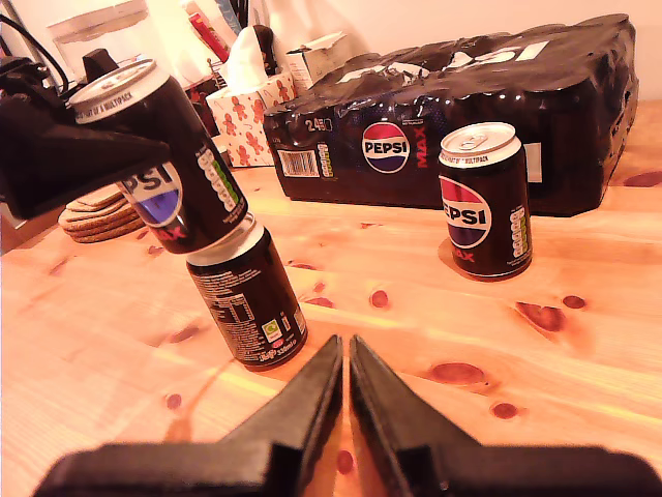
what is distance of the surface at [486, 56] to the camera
21.1 inches
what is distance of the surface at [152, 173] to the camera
10.6 inches
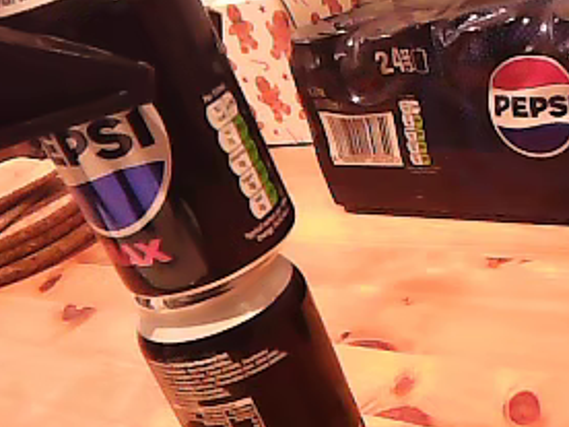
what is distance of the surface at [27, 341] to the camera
25.3 inches
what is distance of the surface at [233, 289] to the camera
12.8 inches
